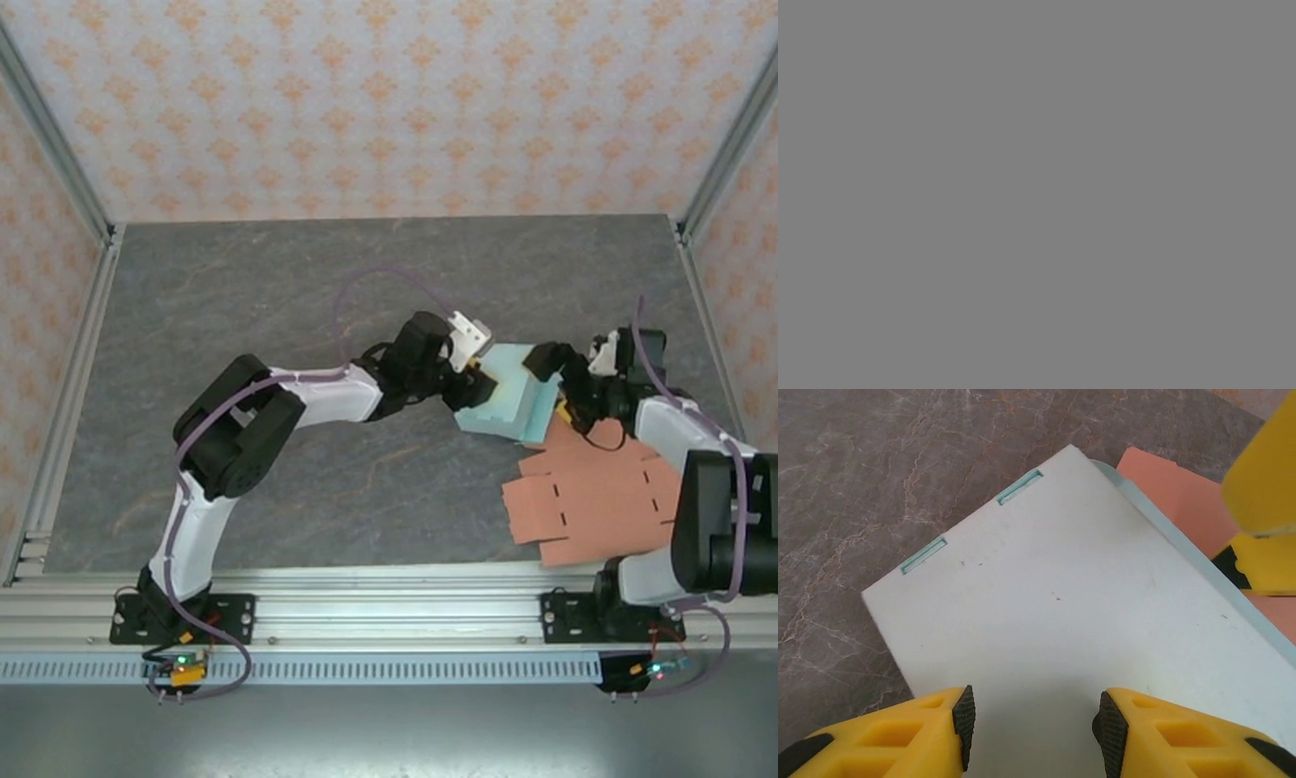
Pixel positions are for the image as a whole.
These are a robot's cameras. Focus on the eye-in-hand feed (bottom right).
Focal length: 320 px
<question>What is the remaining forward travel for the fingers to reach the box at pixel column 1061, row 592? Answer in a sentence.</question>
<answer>In the gripper's forward direction, the gap from the tips to the box at pixel column 1061, row 592 measures 3.7 cm.</answer>
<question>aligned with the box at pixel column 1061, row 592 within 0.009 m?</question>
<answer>No</answer>
